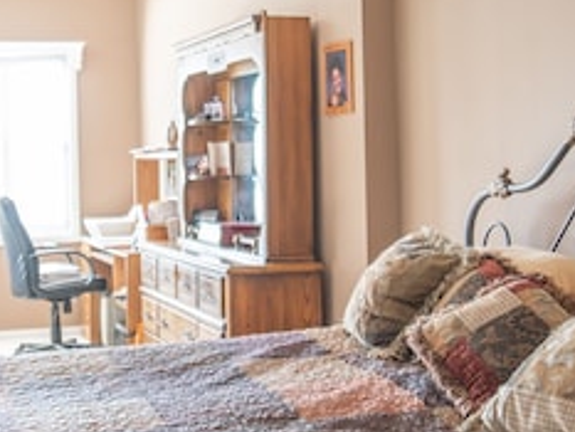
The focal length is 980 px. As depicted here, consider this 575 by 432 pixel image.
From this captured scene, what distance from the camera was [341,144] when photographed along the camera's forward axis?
4.36 metres

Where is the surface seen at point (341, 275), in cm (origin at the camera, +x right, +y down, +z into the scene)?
(23, 25, 438)

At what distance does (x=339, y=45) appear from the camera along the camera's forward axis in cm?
433

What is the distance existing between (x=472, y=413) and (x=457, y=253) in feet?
2.52

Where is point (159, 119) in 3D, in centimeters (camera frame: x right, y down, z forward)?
(-90, -67, 675)

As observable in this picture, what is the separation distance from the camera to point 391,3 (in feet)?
13.7

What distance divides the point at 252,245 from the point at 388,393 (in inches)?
90.1

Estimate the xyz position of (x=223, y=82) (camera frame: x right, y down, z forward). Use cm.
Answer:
(-34, -71, 517)

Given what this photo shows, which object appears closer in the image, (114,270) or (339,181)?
(339,181)

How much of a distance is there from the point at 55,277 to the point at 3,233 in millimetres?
394

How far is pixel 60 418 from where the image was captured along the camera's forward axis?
225 centimetres

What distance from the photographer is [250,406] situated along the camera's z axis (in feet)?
7.81

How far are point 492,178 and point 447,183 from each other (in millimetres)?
277

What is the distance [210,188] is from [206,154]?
198 mm

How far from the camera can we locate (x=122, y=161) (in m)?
7.27

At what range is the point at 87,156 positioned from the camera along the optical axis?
7173 mm

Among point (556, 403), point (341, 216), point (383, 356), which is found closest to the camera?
point (556, 403)

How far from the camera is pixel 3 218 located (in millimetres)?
5354

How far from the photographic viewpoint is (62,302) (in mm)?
5951

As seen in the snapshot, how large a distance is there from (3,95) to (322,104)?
336cm

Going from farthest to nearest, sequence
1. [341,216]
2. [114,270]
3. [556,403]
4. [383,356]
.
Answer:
1. [114,270]
2. [341,216]
3. [383,356]
4. [556,403]

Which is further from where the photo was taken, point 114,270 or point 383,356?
point 114,270
